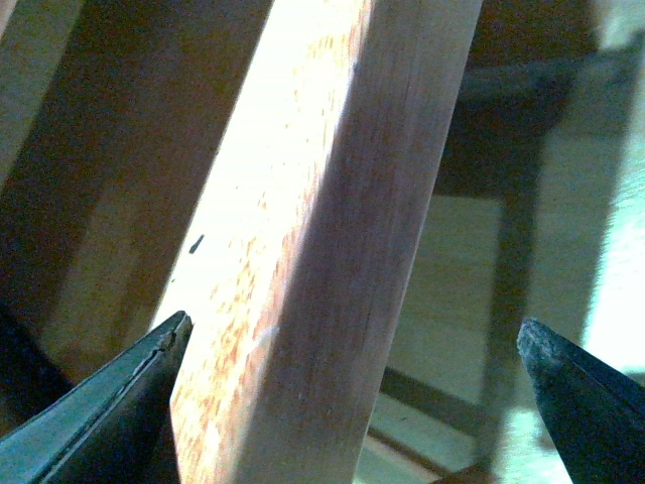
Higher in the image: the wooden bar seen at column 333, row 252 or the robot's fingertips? the wooden bar seen at column 333, row 252
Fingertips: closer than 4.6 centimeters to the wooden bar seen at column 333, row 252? yes
